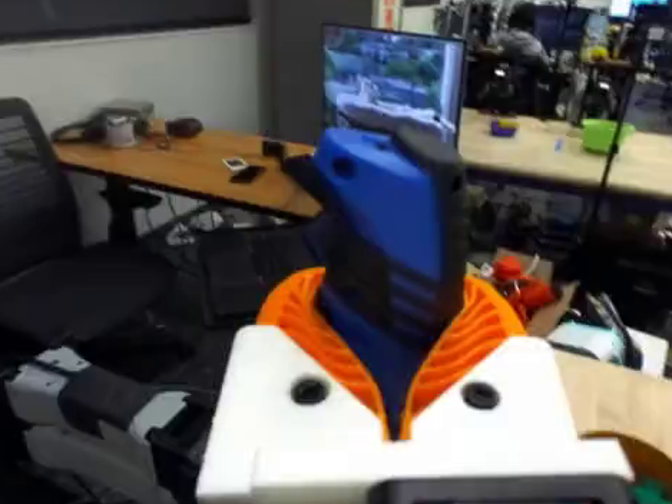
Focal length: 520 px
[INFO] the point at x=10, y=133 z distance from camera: 1.7m
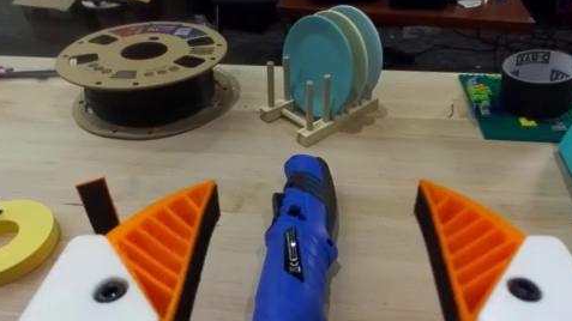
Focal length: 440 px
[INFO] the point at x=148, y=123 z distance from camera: 0.5m
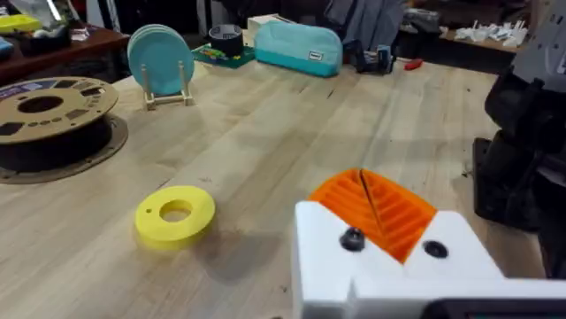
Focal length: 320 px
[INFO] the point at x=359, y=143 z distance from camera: 0.5m
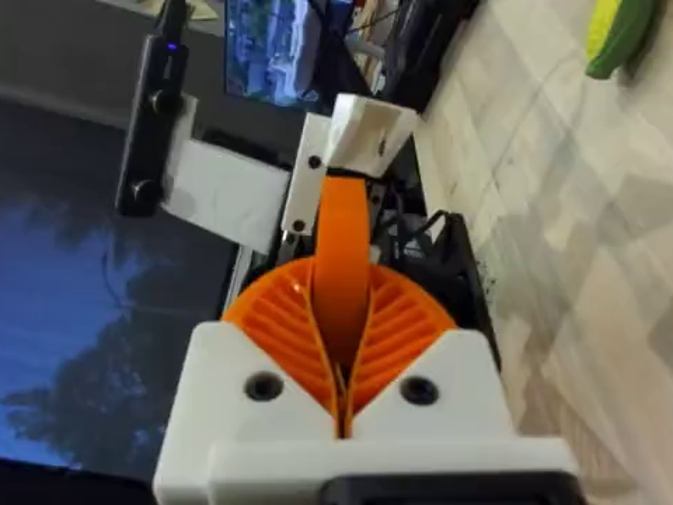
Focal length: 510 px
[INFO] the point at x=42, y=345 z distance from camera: 2.2m
